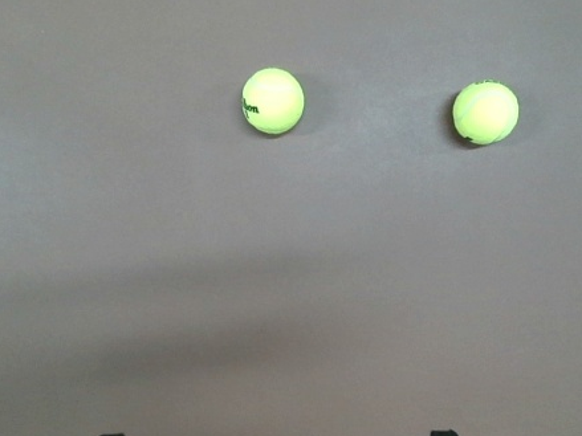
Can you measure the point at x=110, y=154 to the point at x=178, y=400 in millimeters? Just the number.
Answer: 308
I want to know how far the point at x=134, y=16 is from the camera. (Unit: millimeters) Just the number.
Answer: 600
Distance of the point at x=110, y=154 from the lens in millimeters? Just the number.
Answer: 611
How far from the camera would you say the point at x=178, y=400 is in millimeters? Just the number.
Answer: 626
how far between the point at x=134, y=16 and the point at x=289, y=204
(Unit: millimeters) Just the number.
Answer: 274
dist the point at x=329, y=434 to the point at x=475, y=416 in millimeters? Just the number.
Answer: 182
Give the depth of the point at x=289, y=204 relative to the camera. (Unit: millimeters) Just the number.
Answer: 604
